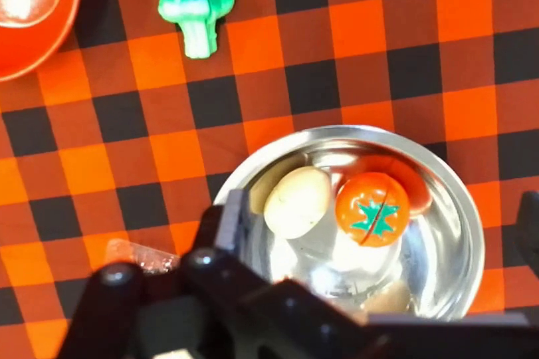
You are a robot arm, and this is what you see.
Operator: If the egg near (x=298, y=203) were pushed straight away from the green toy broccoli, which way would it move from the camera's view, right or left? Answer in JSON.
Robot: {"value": "right"}
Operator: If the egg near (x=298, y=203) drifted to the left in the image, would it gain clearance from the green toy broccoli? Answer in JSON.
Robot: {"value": "no"}
